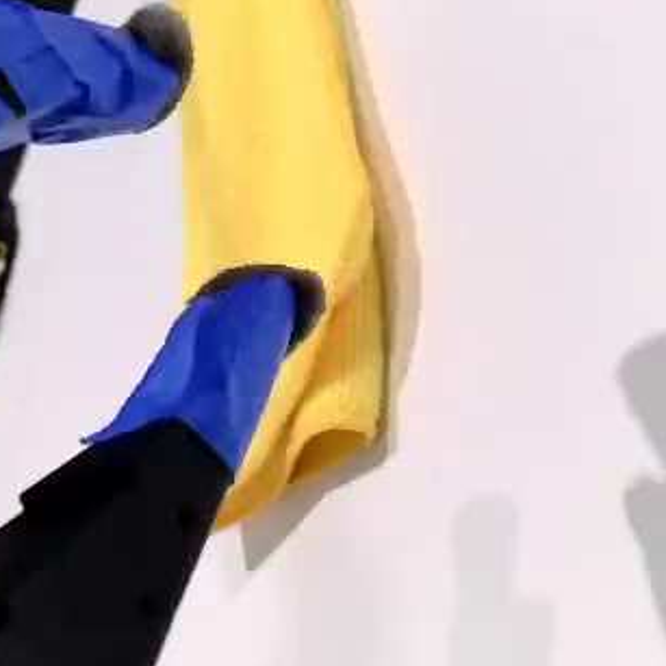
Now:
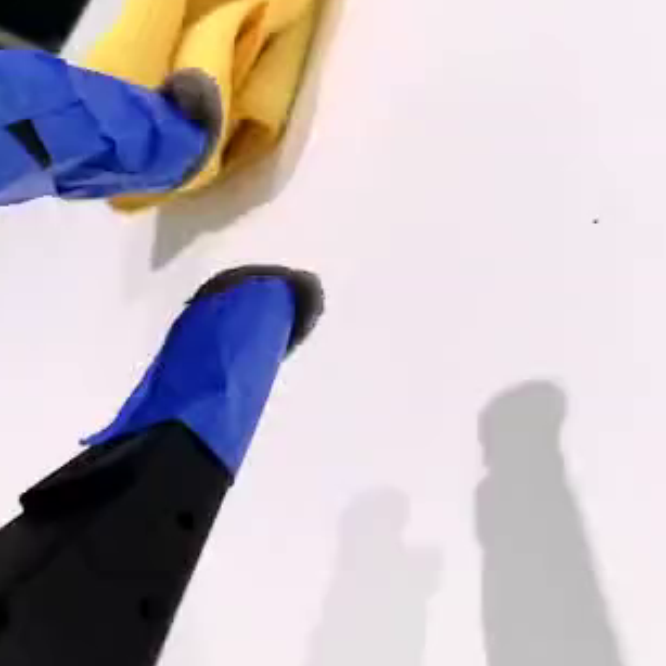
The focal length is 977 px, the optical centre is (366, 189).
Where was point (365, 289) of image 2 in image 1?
[460, 214]
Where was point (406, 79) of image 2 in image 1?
[450, 13]
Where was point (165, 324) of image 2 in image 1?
hidden
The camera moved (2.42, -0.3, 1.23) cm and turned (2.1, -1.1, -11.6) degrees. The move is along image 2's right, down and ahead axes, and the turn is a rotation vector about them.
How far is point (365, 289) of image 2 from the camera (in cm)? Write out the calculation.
Same point in image 1: (460, 214)
Lens distortion: small
Without the rotation = (460, 214) rotated by (-2.1, 1.1, 11.6) degrees = (468, 270)
Parallax in x = 468 − 365 = 103 px
Pixels from centre = 468 − 366 = 102 px
Depth = (focal length × move right − pixels from centre × move ahead) / parallax = (977 × 2.42 − 102 × 1.23) / 103 = (2364.34 − 125.46) / 103 = 2238.88 / 103 = 21.7 cm
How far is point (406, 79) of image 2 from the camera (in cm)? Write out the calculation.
Same point in image 1: (450, 13)
Lens distortion: small
Without the rotation = (450, 13) rotated by (-2.1, 1.1, 11.6) degrees = (498, 71)
Parallax in x = 498 − 406 = 92 px
Pixels from centre = 498 − 366 = 132 px
Depth = (focal length × move right − pixels from centre × move ahead) / parallax = (977 × 2.42 − 132 × 1.23) / 92 = (2364.34 − 162.36) / 92 = 2201.98 / 92 = 23.9 cm
